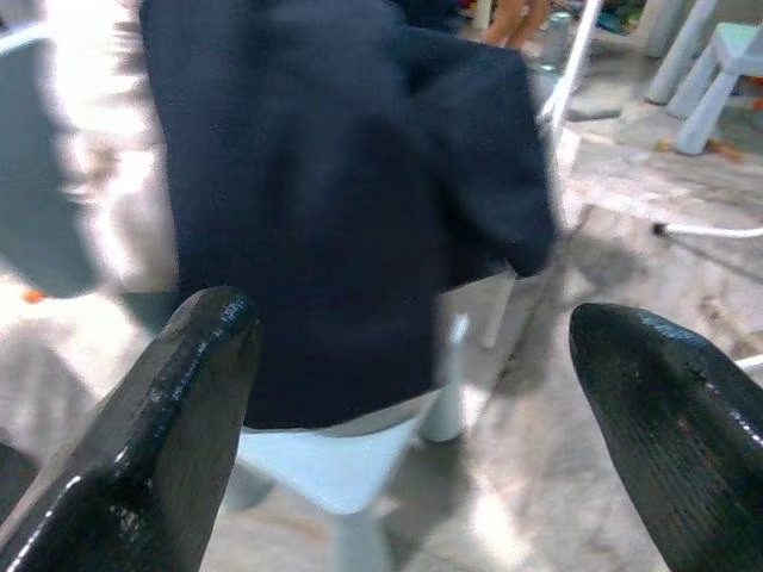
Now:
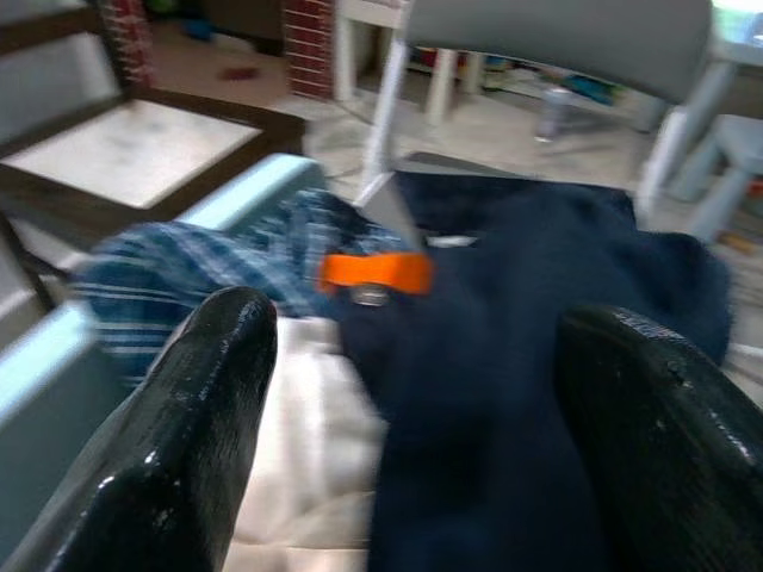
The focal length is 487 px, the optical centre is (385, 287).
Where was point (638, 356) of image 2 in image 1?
on the gripper
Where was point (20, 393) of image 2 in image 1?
[35, 39]
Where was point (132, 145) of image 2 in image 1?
hidden
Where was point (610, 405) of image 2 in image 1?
on the gripper
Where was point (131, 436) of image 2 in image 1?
on the gripper
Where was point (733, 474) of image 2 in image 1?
on the gripper
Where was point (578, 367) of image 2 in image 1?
on the gripper
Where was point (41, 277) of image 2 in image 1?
hidden
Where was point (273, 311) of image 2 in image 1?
on the gripper
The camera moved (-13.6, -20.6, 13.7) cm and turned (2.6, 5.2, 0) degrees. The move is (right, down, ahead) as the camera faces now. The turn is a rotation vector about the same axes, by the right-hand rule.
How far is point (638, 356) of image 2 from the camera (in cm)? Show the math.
Match in image 1: it moves with the camera, so can't triangulate
Estimated depth ≈ 7.3 cm
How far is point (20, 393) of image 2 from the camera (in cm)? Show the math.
Match in image 1: (35, 39)
Lens distortion: small
Corrected for the turn = (35, 39) rotated by (-2.6, -5.2, 0) degrees = (-28, 49)
Shift in y = 49 - 393 = -344 px
Pixels from centre = 49 - 287 = -238 px
Depth = (focal length * move down - pixels from centre * move ahead) / shift = (487 * (-20.6) - (-238) * 13.7) / (-344) = (-10032.2 - (-3260.6)) / (-344) = -6771.6 / (-344) = 19.7 cm
